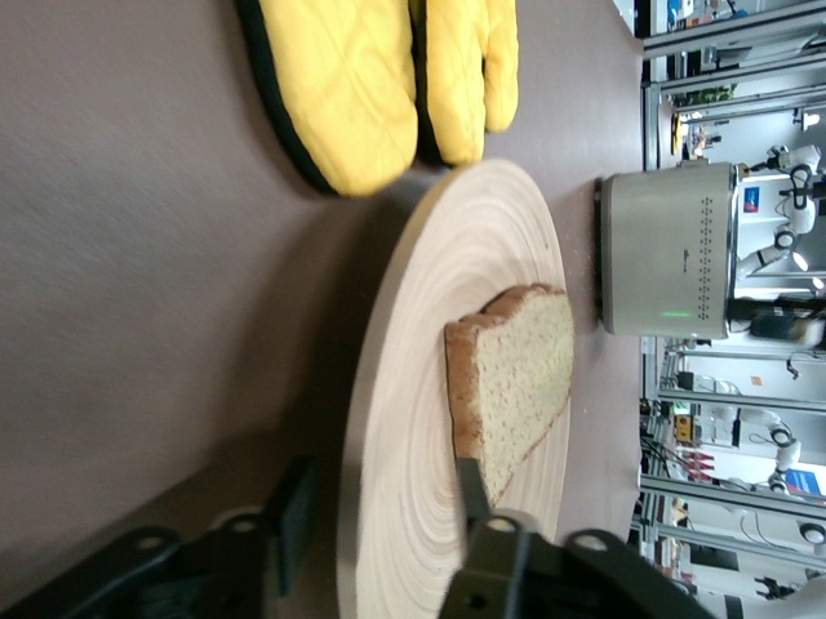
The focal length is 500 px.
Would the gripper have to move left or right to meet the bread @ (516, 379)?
For the bread @ (516, 379), it's right.
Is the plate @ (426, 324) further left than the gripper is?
no
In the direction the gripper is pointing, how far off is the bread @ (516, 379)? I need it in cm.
Something like 14.4 centimetres.
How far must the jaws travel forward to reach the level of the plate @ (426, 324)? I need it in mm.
That'd be 75 millimetres.
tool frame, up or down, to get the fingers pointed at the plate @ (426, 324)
Move up.
